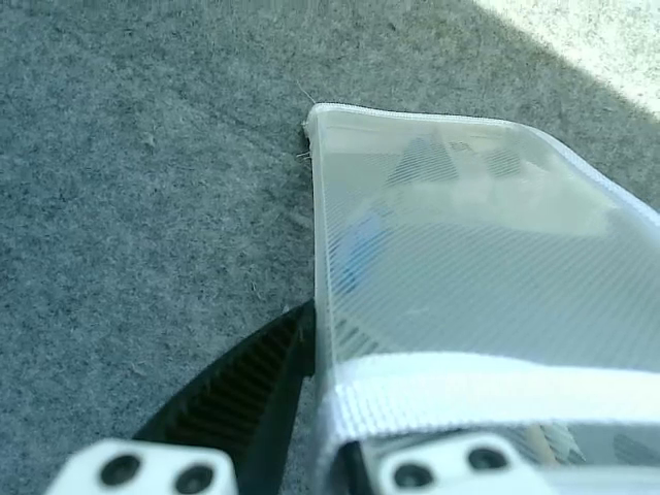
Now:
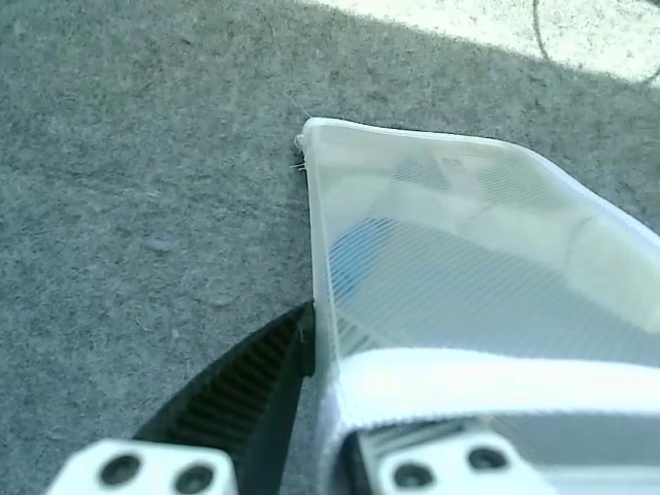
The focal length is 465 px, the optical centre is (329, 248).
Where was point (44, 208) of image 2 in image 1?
[199, 147]
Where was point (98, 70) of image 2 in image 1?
[296, 26]
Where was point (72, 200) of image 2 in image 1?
[229, 148]
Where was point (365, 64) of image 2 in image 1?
[559, 107]
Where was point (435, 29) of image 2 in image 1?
[638, 96]
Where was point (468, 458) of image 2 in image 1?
on the gripper
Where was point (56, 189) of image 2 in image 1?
[216, 131]
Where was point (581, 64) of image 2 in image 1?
out of view
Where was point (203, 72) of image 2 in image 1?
[398, 63]
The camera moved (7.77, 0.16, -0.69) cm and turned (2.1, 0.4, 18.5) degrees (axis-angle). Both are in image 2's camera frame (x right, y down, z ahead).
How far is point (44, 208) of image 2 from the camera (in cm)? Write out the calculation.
Same point in image 1: (199, 147)
Lens distortion: small
With the camera's turn undone = (199, 147) rotated by (-2.1, -0.4, -18.5) degrees = (174, 211)
Disparity in x = 174 − 44 = 130 px
Pixels from centre = 174 − 329 = -155 px
Depth = (focal length × move right − pixels from centre × move ahead) / disparity = (465 × 7.77 − (-155) × (-0.69)) / 130 = (3613.05 − 106.95) / 130 = 3506.1 / 130 = 27.0 cm
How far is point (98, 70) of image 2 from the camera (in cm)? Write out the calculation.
Same point in image 1: (296, 26)
Lens distortion: small
With the camera's turn undone = (296, 26) rotated by (-2.1, -0.4, -18.5) degrees = (228, 68)
Disparity in x = 228 − 98 = 130 px
Pixels from centre = 228 − 329 = -101 px
Depth = (focal length × move right − pixels from centre × move ahead) / disparity = (465 × 7.77 − (-101) × (-0.69)) / 130 = (3613.05 − 69.69) / 130 = 3543.36 / 130 = 27.3 cm
